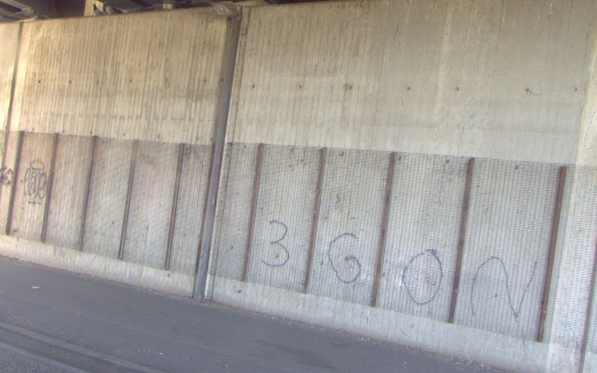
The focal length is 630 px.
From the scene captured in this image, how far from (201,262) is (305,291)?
1.82 metres

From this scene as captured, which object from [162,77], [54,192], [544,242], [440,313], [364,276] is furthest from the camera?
[54,192]

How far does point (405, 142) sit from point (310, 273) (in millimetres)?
2181

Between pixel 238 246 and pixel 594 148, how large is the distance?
5.04m

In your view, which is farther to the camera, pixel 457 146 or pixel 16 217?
pixel 16 217

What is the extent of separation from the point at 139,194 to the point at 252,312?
3.00 metres

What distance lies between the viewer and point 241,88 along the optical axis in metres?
9.89

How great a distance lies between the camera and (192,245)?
10020 mm

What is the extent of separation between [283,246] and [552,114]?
13.0ft

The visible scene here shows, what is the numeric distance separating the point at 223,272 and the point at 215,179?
4.62 feet

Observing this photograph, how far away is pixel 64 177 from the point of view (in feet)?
38.5

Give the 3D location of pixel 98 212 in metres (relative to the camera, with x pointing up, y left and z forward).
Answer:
(-0.45, 3.59, 11.18)

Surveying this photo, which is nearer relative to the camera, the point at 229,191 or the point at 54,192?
the point at 229,191

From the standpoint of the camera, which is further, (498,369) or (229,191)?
(229,191)

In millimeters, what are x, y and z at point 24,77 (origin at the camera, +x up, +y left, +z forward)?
(2097, 5487, 12705)

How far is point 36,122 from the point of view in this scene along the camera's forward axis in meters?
12.3

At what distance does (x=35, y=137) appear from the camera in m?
12.3

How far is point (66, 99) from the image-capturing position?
11930 millimetres

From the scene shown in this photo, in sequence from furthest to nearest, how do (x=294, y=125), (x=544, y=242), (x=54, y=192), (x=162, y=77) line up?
(x=54, y=192) → (x=162, y=77) → (x=294, y=125) → (x=544, y=242)

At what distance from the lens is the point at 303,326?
8.63 metres

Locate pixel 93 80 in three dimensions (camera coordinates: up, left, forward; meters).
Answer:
(1.86, 3.76, 11.62)

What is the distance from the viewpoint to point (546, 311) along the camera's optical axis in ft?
23.9

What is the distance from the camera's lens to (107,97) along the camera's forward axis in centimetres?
1133
